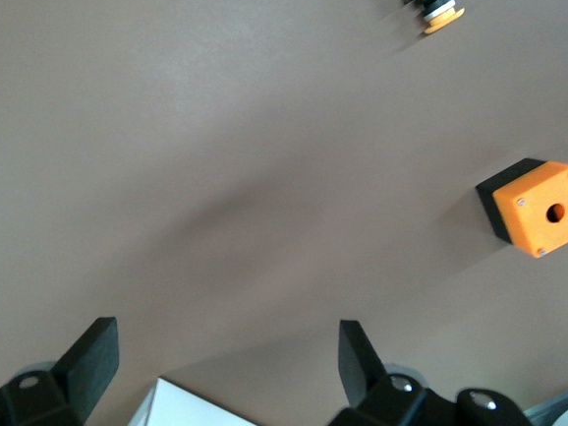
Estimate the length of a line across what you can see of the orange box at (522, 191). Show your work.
Real size ~ 10.5 cm
Opposite edges: (522, 159), (522, 250)
Apparent size = 250 - 159 = 91 px
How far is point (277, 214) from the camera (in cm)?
44.1
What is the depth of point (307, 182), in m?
0.434
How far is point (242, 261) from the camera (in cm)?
45.1
